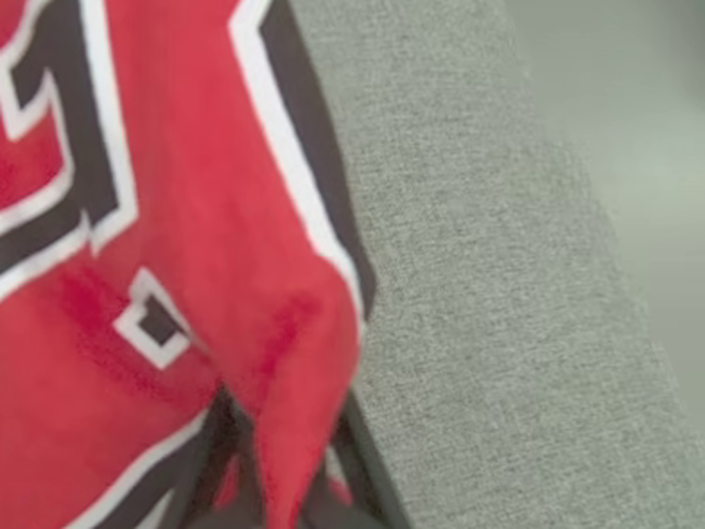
Measured from the camera, the point at (372, 198) is 23.8 cm away.
Of the two, the point at (558, 502) and the point at (474, 140), the one nearest the camera is the point at (558, 502).
As the crow flies, the point at (594, 440) to the point at (372, 198) is 8.3 cm.
